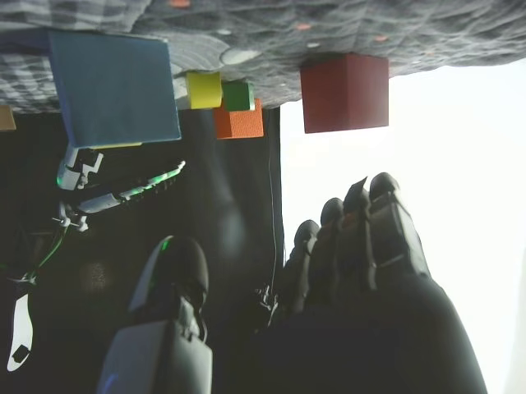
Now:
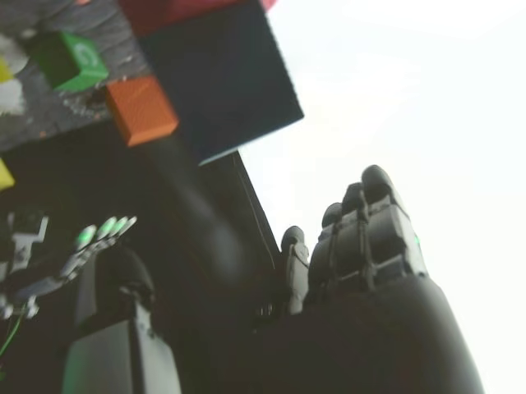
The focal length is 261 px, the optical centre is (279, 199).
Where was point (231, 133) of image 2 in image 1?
moved
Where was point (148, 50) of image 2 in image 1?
moved
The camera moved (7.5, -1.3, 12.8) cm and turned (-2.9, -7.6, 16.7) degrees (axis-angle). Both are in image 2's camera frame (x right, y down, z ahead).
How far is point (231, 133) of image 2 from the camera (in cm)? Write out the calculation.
In image 1: it moved, so can't triangulate
Depth by eye ≈ 10.7 cm
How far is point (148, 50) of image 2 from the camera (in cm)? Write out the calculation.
In image 1: it moved, so can't triangulate
Depth by eye ≈ 9.8 cm
